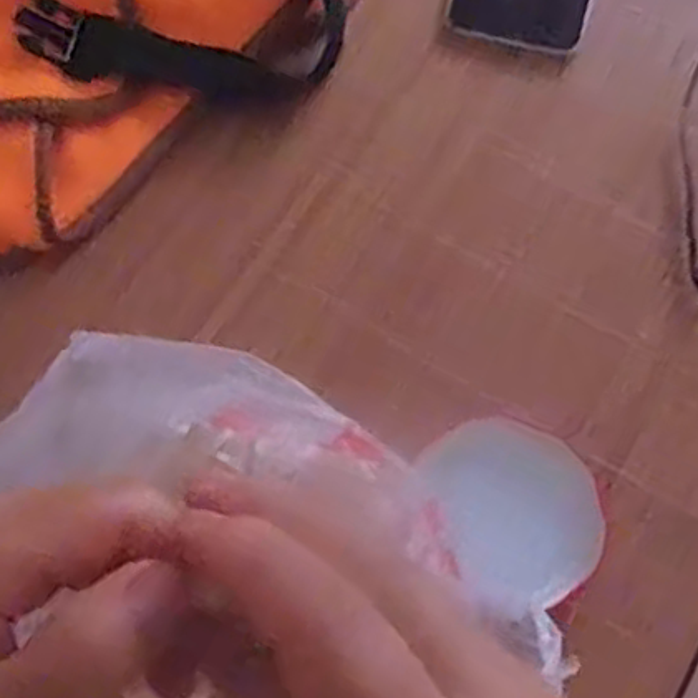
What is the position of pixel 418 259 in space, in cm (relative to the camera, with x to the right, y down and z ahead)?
(3.1, -4.2, 46.3)

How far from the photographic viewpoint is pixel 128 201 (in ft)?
1.517

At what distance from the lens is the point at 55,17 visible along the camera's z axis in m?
0.480

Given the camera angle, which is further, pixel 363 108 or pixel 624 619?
pixel 363 108

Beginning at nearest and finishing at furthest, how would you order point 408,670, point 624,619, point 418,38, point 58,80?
point 408,670
point 624,619
point 58,80
point 418,38

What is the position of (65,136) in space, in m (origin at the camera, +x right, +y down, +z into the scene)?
(-0.139, -0.104, 0.462)

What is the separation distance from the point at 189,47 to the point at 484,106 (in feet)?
0.508

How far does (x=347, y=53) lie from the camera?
0.513 m

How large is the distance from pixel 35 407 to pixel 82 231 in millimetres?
126

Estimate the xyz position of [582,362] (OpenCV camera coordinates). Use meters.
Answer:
(0.103, 0.006, 0.455)

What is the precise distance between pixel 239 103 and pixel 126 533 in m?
0.328

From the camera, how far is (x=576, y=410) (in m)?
0.445

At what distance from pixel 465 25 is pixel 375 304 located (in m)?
0.178

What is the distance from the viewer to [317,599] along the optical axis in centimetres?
18.8

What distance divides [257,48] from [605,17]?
7.26 inches

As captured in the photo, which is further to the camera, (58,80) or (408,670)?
(58,80)

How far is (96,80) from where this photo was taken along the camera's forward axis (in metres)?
0.479

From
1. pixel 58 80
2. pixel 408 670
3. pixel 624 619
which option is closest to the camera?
pixel 408 670

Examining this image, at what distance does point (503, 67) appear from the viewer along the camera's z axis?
0.520 m

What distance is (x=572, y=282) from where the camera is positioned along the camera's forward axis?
47.1cm

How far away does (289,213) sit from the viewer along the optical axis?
1.541 ft

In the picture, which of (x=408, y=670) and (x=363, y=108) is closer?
(x=408, y=670)
